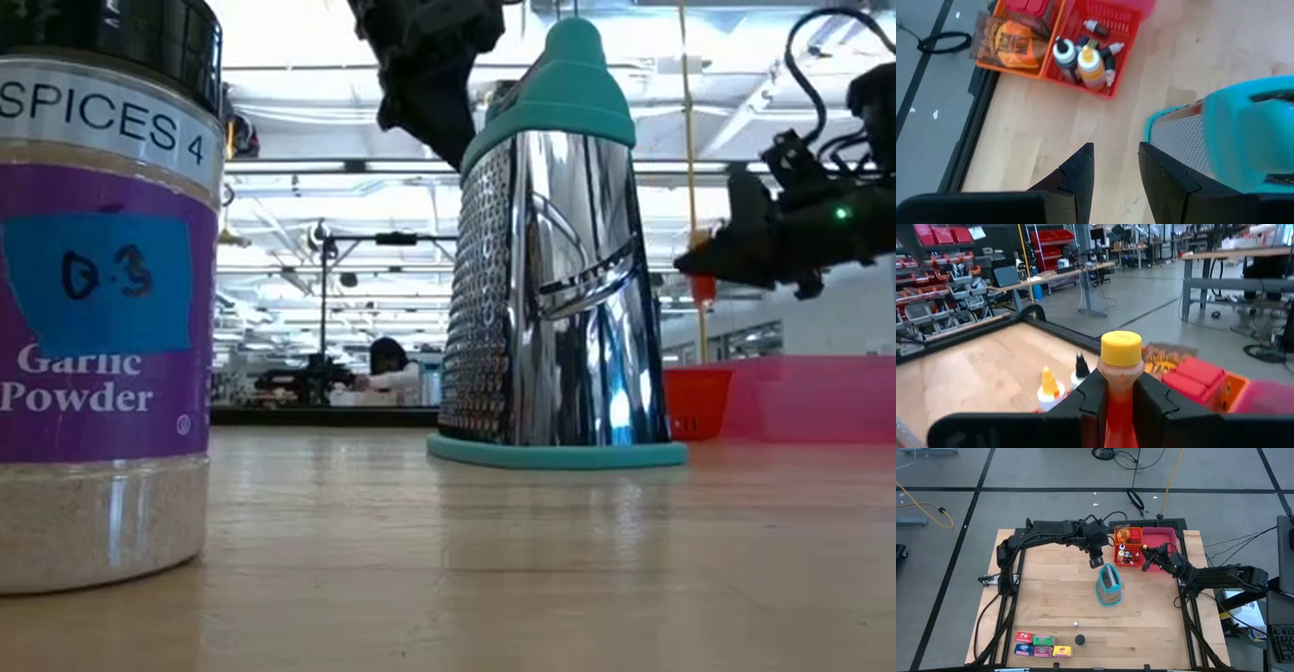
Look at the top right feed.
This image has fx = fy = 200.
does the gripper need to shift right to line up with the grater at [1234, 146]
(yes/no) yes
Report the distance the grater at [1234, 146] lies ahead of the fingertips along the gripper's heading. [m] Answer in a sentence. Only counting the approach direction, the grater at [1234, 146] is forward of the fingertip plane by 0.007 m.
